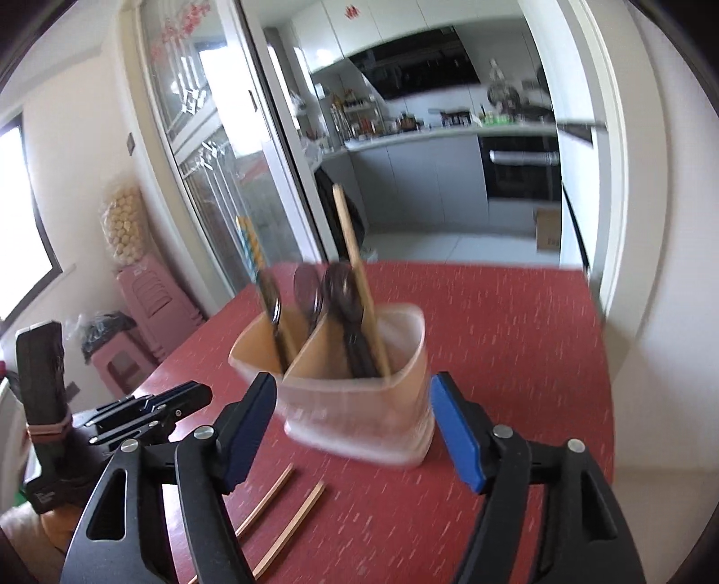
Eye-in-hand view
1. Work out how far the spot at pixel (335,335) is from the camera's viewpoint. [cm] Format: JSON
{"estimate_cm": 22.8}
2. Looking at this photo, would you say the spot at pixel (381,425) is nearer to the camera than the spot at pixel (269,260)? Format: JSON
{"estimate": true}
3. Note to self: check how much farther the spot at pixel (308,202) is from the camera than the spot at pixel (308,343). [cm] Format: JSON
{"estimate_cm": 39.9}
4. The spot at pixel (312,130) or the spot at pixel (127,239): which one is farther away from the camera? Format: JSON
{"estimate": "spot at pixel (312,130)"}
5. Compute the norm of the vector from the spot at pixel (269,260) to the spot at pixel (308,343). [cm] Format: JSON
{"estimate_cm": 74.2}
6. Give the 3D distance separating the spot at pixel (127,239) and the spot at pixel (312,130). [cm] Format: JSON
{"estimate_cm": 176.9}
